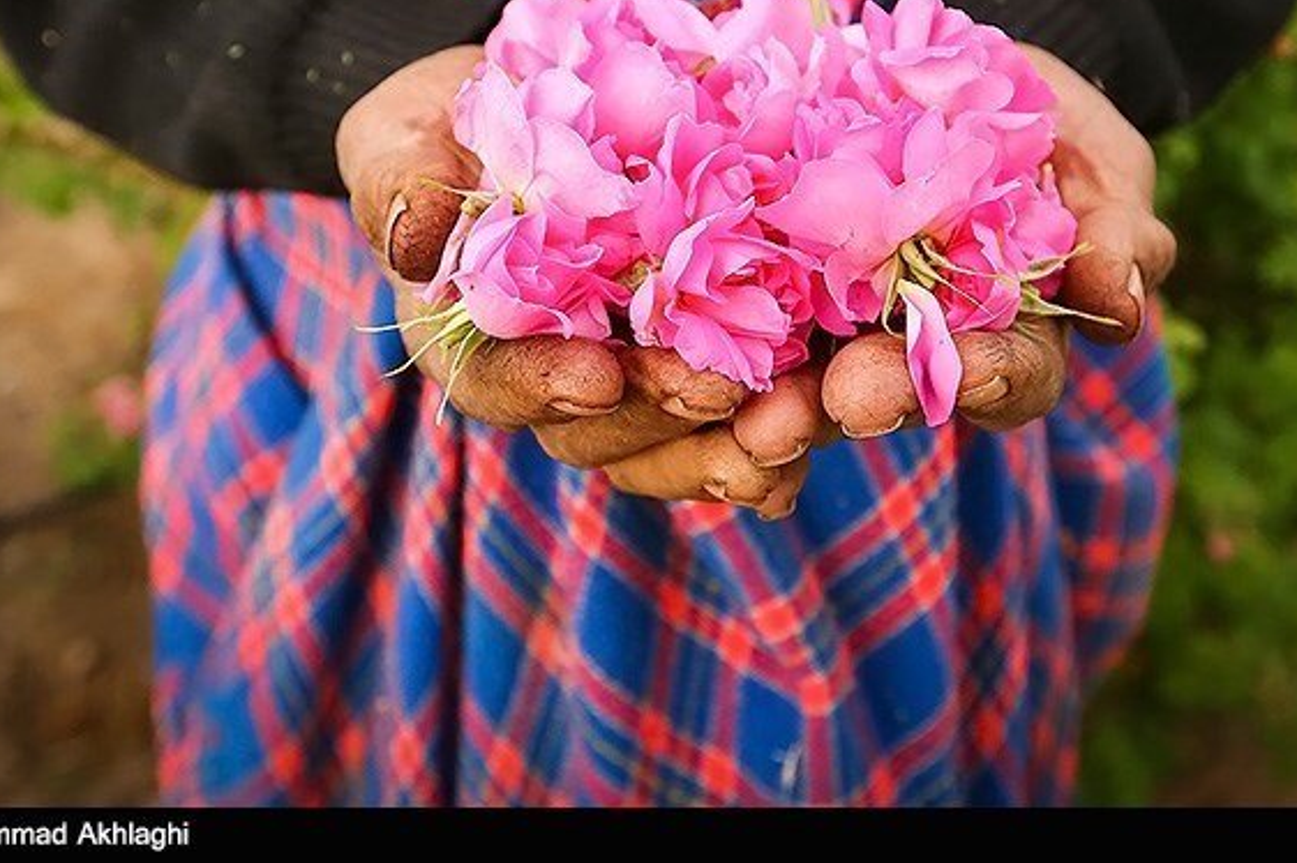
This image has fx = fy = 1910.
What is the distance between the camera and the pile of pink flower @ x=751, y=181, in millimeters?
Roughly 539 mm

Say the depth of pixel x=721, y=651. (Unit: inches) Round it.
Roughly 28 in

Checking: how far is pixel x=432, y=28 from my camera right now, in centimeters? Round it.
Roughly 65 cm

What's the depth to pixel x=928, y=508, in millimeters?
Roughly 707 mm

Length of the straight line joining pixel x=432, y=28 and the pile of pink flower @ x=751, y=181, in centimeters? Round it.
Roughly 16 cm

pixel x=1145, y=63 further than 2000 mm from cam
No

